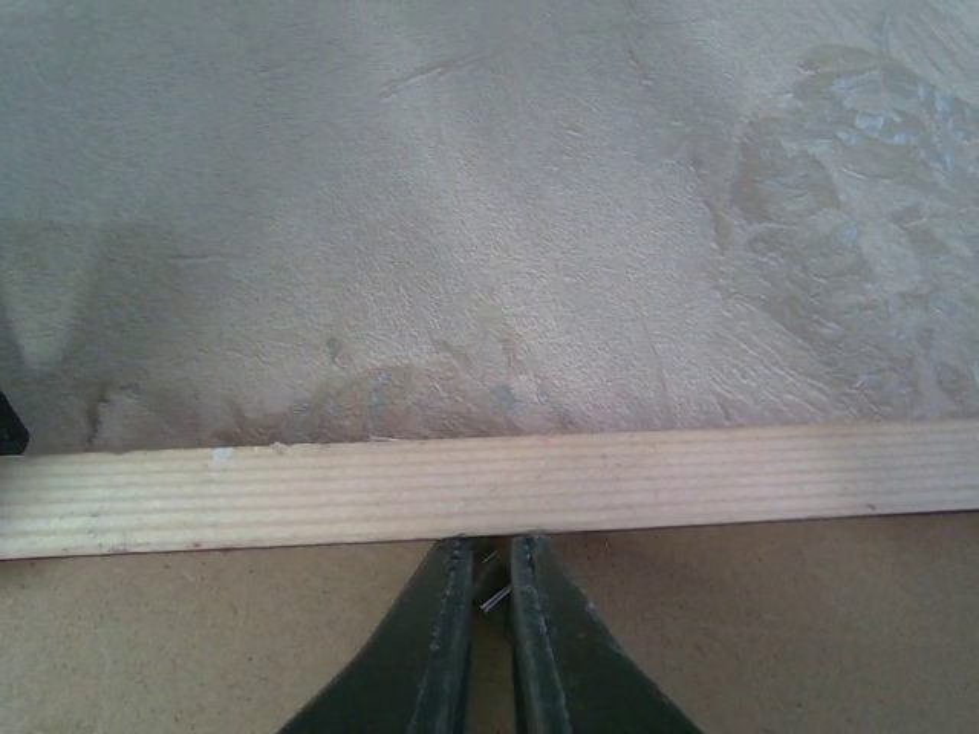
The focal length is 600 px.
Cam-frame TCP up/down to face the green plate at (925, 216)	no green plate in view
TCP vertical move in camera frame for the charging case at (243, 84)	no charging case in this image
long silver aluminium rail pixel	can't see any long silver aluminium rail
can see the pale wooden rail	1
